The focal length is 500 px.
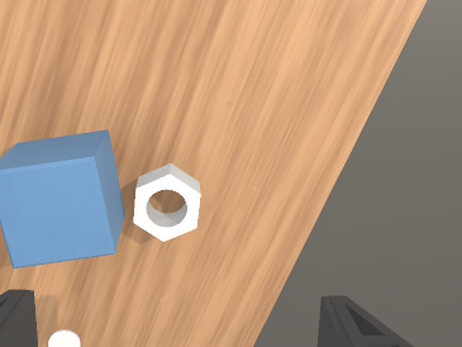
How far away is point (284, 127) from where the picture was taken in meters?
0.257

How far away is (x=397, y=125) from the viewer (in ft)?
0.865

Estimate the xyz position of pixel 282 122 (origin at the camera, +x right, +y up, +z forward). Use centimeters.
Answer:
(2.6, 2.6, 25.6)

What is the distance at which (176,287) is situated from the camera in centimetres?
28.3

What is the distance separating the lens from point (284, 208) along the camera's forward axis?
27.3 centimetres

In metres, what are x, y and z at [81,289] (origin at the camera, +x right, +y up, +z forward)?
(-0.084, -0.065, 0.278)

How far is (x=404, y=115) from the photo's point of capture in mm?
262

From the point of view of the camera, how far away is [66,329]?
286mm

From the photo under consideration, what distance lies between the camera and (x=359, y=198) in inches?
10.86

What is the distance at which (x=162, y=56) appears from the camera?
0.239 meters

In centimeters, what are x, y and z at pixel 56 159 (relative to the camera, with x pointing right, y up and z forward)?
(-7.5, 0.6, 21.0)

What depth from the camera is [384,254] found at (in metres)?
0.290
